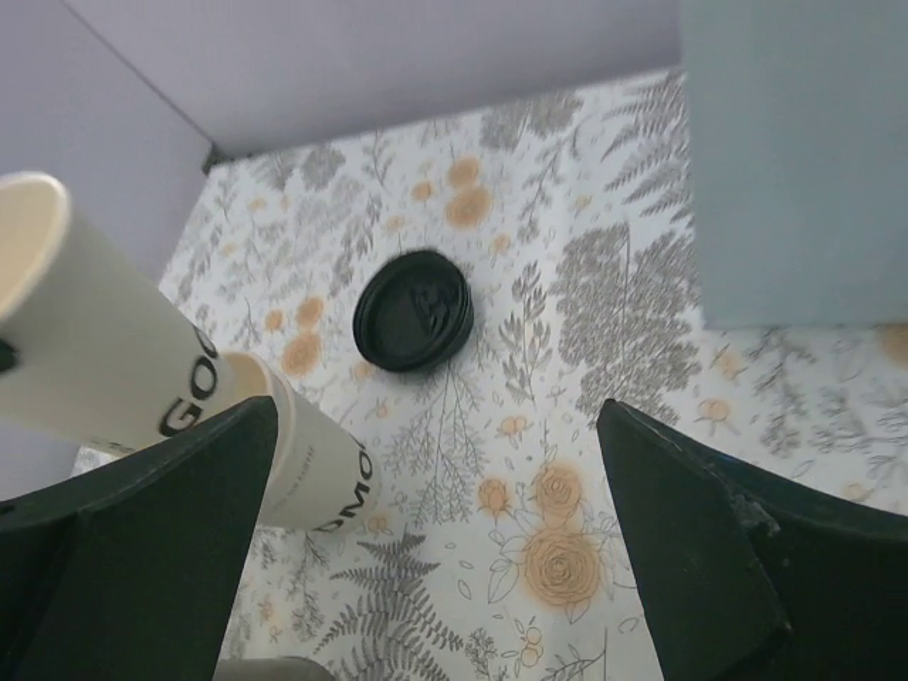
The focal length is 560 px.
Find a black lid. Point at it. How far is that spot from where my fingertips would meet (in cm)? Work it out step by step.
Where the fingertips would meet: pixel (437, 413), depth ≈ 14.9 cm
Black lid: pixel (414, 308), depth ≈ 40.4 cm
Forward = object depth - fingertip depth = 40.4 - 14.9 = 25.5 cm
Right of the fingertips ≈ -1.9 cm
Down from the fingertips ≈ -4.5 cm
Distance = sqrt(forward^2 + right^2 + down^2) = sqrt(25.5^2 + (-1.9)^2 + (-4.5)^2) = 26.0 cm
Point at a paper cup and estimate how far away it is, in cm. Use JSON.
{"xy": [105, 369], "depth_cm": 19.3}
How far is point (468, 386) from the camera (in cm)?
37.8
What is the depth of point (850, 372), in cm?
28.4
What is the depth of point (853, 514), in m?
0.08
